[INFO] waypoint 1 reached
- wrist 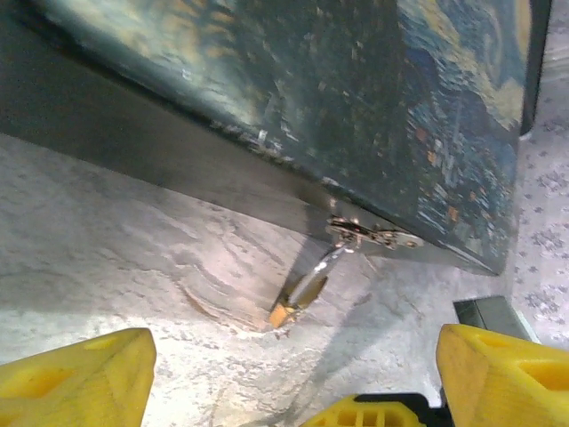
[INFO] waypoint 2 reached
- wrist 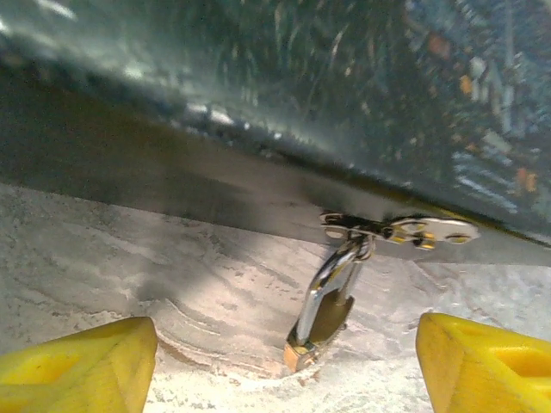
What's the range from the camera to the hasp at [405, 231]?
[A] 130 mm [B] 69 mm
B
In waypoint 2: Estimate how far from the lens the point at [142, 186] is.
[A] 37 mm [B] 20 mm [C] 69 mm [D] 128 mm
C
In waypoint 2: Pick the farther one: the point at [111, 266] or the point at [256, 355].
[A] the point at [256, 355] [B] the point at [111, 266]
A
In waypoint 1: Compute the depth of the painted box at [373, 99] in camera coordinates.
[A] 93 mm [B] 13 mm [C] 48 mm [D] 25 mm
A
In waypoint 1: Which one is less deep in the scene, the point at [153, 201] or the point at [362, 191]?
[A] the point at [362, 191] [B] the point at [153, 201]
A
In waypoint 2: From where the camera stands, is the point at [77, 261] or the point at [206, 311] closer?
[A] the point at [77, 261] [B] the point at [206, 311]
A
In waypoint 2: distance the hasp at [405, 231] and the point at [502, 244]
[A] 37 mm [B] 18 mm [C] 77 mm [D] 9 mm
A
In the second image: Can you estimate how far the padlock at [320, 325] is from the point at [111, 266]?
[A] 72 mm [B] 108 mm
A
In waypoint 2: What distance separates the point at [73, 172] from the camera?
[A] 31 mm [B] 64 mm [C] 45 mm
B
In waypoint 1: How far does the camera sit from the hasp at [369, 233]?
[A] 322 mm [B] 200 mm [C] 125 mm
C
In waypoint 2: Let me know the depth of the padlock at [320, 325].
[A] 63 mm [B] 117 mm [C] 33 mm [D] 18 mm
B
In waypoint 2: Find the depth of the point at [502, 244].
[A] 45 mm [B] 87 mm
B
